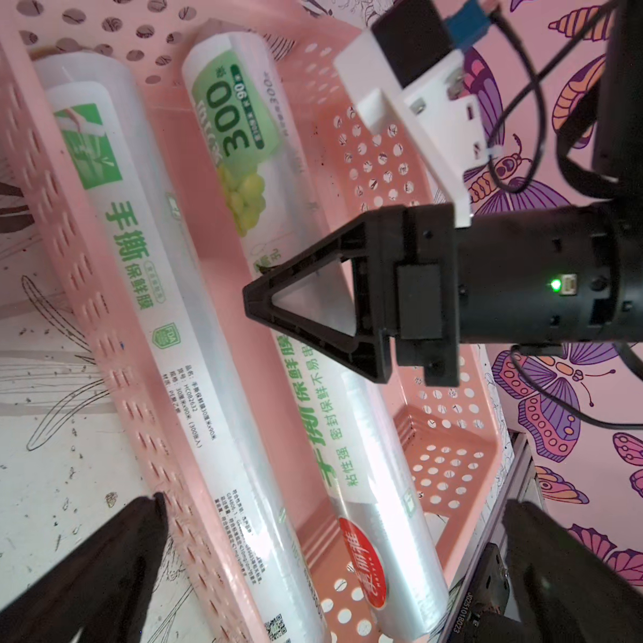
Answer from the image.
Question: Is the gripper's left side, from the camera's view, the side facing the roll at 90,86?
Answer: yes

Question: A crop window starts centred on the image; to move it farther from the roll at 90,86, should it slide right or left?
Answer: right

